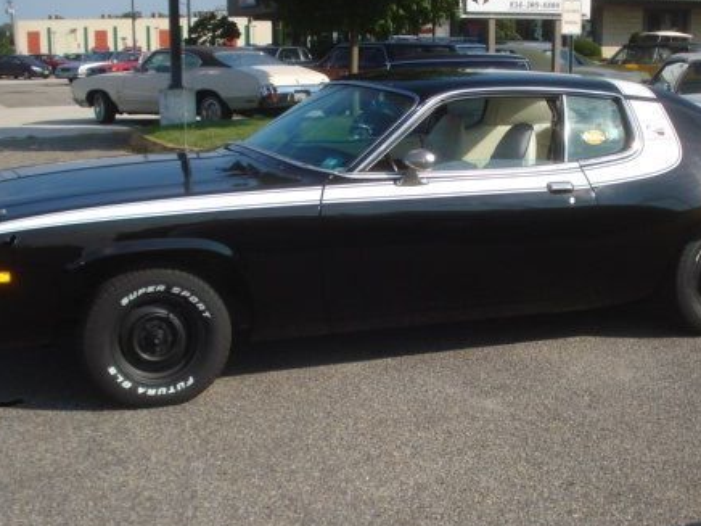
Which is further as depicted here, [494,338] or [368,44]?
[368,44]

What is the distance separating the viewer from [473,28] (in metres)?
42.6

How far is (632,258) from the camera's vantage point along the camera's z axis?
585 cm

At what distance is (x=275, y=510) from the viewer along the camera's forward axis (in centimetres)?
399

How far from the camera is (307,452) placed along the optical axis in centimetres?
453

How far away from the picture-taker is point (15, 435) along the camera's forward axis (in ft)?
15.6

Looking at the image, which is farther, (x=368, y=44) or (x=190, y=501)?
(x=368, y=44)

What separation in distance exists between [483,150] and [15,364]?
8.71 feet

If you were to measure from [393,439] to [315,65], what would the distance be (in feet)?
63.2

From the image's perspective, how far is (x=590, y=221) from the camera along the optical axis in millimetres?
5694

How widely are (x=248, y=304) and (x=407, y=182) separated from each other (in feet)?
3.20

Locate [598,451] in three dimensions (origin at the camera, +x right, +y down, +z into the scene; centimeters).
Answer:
(102, 78, 452)

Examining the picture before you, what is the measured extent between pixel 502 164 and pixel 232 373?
1.75 metres

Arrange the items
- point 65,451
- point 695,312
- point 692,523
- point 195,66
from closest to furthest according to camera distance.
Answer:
point 692,523 → point 65,451 → point 695,312 → point 195,66

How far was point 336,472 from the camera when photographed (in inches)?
171

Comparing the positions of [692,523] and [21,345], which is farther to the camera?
[21,345]

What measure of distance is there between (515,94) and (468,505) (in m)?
2.63

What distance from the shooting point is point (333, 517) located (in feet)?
12.9

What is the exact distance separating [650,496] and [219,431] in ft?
6.00

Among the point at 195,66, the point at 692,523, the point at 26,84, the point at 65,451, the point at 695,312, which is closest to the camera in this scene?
the point at 692,523

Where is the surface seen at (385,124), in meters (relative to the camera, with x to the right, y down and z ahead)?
(0.17, -0.70, 5.59)

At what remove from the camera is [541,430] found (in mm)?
4769

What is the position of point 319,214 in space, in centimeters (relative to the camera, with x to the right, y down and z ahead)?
(-15, -22, 518)
